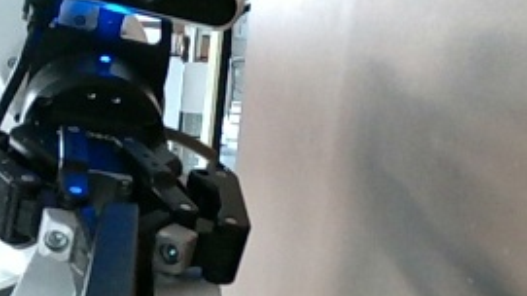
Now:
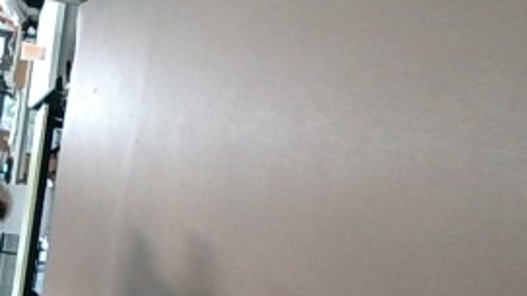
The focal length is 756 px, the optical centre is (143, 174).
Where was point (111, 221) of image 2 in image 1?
[335, 36]
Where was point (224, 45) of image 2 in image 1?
out of view
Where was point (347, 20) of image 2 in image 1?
out of view
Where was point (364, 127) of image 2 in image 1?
out of view
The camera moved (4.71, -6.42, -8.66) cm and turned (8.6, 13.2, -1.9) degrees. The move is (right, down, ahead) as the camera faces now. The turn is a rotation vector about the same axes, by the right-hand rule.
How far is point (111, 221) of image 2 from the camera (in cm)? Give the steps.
Match in image 1: (335, 36)
Lens distortion: small
With the camera's turn undone = (335, 36) rotated by (-8.6, -13.2, 1.9) degrees = (157, 157)
Shift in y = 157 - 221 = -64 px
Pixels from centre = 157 - 174 = -17 px
Depth = (focal length × move down - pixels from centre × move ahead) / shift = (756 × (-6.42) - (-17) × (-8.66)) / (-64) = (-4853.52 - 147.22) / (-64) = -5000.74 / (-64) = 78.1 cm
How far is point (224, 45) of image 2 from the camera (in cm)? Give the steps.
Match in image 1: out of view, so can't triangulate
Depth by eye ≈ 46.1 cm
